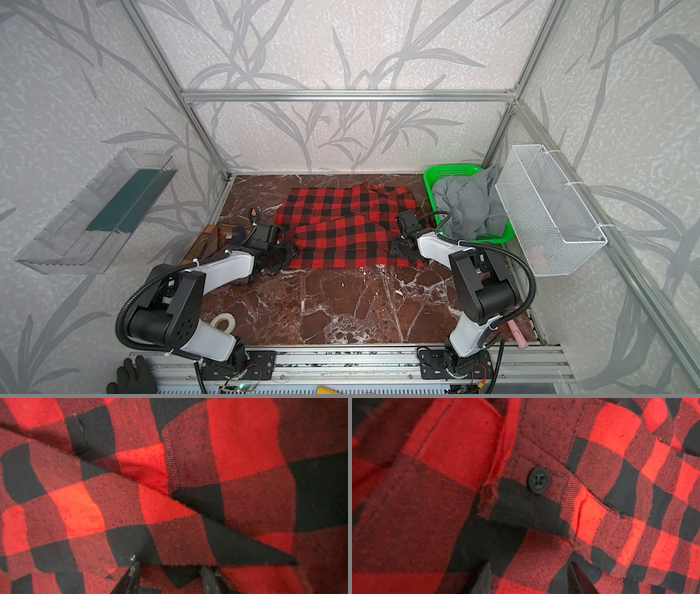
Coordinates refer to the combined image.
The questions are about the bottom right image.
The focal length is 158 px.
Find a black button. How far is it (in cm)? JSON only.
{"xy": [538, 481], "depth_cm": 8.7}
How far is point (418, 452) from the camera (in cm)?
6.9
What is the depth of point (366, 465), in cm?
6.2
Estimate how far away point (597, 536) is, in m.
0.112
